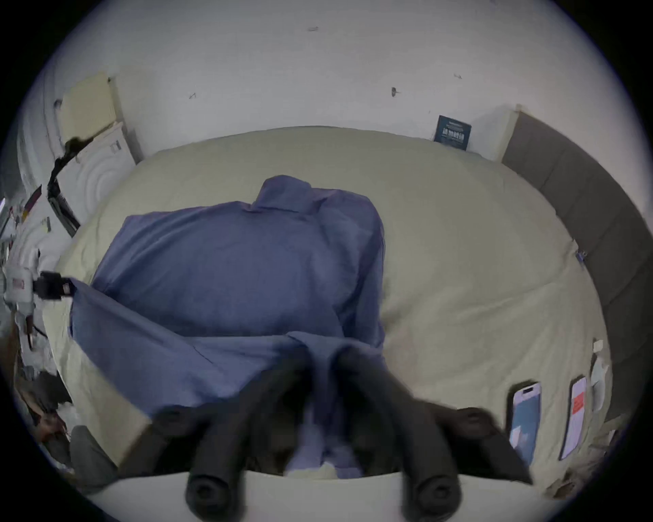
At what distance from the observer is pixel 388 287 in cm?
22.6

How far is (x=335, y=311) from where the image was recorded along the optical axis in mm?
206

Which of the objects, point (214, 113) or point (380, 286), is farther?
point (214, 113)

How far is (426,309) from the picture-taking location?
20.5 cm

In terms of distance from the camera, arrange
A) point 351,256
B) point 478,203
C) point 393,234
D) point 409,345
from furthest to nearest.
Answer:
point 478,203
point 393,234
point 351,256
point 409,345

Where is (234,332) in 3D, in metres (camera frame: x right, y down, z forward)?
(-0.106, 0.081, 0.196)

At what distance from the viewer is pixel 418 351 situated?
177mm

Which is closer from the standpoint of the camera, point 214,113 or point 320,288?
point 320,288

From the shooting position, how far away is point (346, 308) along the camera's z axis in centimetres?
21.0

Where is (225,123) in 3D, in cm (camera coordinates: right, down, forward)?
(-51.6, -70.6, 73.6)

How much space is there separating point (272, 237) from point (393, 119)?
808 mm

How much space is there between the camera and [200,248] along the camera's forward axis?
0.259m

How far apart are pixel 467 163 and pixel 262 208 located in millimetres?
682

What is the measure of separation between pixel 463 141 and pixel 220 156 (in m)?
1.044

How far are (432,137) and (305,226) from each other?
0.854 m

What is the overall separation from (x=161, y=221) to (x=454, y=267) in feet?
1.742

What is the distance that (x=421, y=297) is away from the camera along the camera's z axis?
215 mm

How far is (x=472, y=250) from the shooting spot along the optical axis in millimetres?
256

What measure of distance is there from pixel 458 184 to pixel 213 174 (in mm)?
642

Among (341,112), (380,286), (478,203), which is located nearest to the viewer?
(380,286)

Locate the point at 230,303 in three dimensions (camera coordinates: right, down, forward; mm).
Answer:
(-117, 52, 212)

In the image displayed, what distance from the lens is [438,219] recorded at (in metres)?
0.302

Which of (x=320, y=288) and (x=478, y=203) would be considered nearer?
(x=320, y=288)
